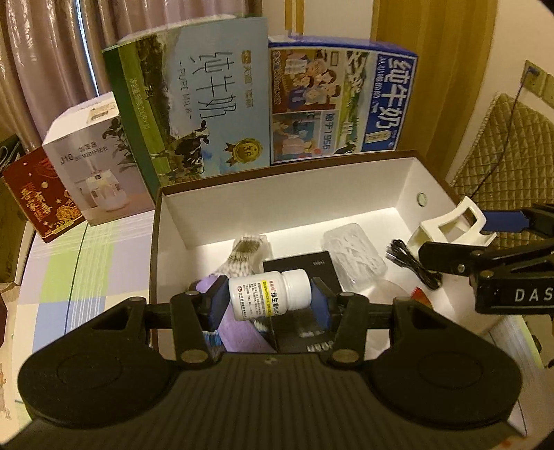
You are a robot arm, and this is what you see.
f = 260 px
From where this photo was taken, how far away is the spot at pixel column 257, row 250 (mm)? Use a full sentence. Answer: From where the picture was taken, the spot at pixel column 257, row 250 is about 315 mm away.
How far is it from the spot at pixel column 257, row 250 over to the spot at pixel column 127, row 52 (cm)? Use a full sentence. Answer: The 3D distance between the spot at pixel column 257, row 250 and the spot at pixel column 127, row 52 comes to 29 cm.
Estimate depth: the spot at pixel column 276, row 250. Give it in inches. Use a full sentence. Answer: Looking through the camera, the spot at pixel column 276, row 250 is about 14 in away.
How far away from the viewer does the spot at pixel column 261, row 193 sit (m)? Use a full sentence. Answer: From where the picture was taken, the spot at pixel column 261, row 193 is about 0.31 m away.
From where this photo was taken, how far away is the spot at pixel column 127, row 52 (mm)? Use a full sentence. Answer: The spot at pixel column 127, row 52 lies at roughly 215 mm from the camera.
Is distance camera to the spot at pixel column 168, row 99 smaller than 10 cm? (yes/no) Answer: No
